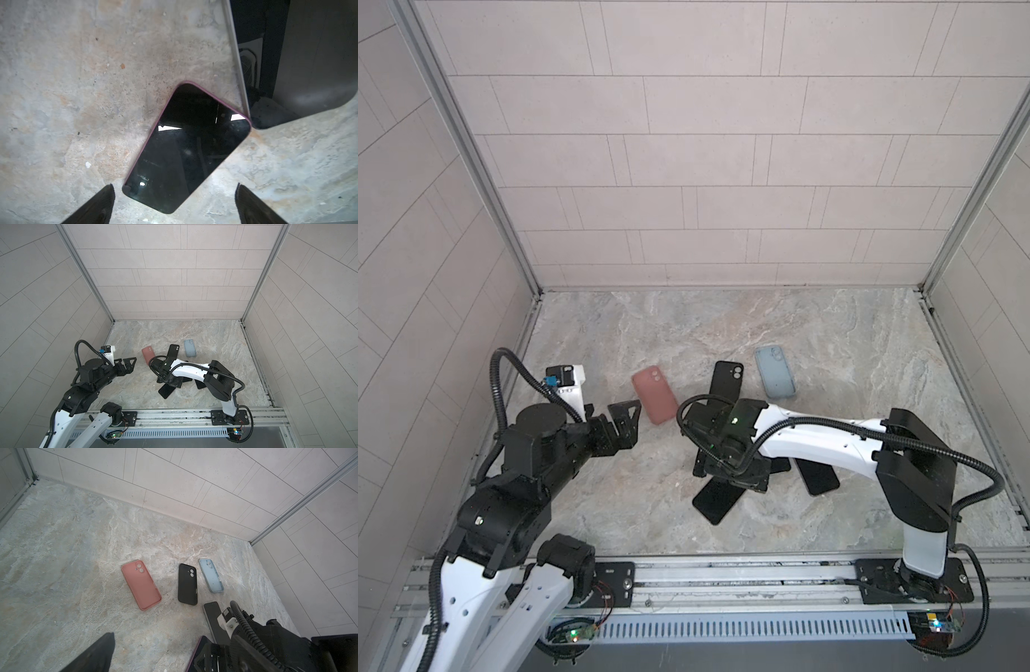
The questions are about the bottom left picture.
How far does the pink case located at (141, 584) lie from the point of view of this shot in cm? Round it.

I'd estimate 39 centimetres.

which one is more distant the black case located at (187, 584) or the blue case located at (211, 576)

Farther: the blue case

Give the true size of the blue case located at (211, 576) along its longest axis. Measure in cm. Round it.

15 centimetres, roughly.

